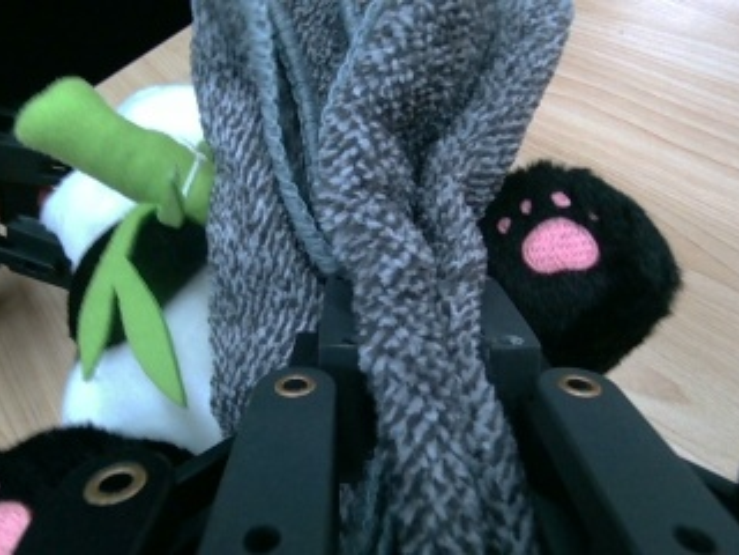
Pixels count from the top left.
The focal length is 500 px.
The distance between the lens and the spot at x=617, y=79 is 278 millimetres.
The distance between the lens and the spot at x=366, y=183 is 84 millimetres.
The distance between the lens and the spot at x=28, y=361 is 265 millimetres.
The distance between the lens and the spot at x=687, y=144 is 241 millimetres.
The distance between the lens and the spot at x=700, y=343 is 188 millimetres.
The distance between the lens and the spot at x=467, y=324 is 79 millimetres.
